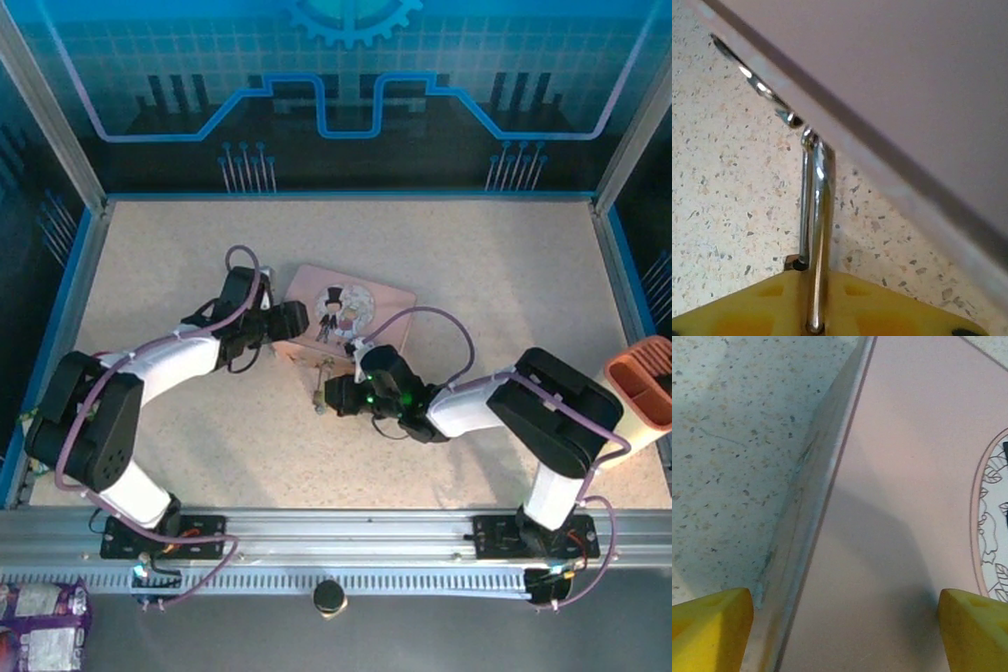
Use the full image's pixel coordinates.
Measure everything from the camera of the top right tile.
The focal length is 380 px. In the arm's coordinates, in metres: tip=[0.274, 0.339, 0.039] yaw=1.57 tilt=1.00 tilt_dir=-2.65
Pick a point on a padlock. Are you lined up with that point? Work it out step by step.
Padlock: at (816, 311)
Spot straight below the gripper: (871, 290)
Error right in the image: about -0.005 m
Error up in the image: about -0.006 m
Image right, in the arm's axes = (cos(yaw), sin(yaw)) = (cos(1.57), sin(1.57)) = (0.001, 1.000)
Image up, in the arm's axes = (-sin(yaw), cos(yaw)) = (-1.000, 0.001)
Move = error right * image right + error up * image up = -0.005 * (0.001, 1.000) + (-0.006) * (-1.000, 0.001) = (0.006, -0.005) m
Goal = tip + move = (0.274, 0.339) + (0.006, -0.005) = (0.280, 0.334) m
Length of the move = sqrt(0.006^2 + (-0.005)^2) = 0.008 m
Lined up (within 0.02 m)? 0.008 < 0.02, so yes
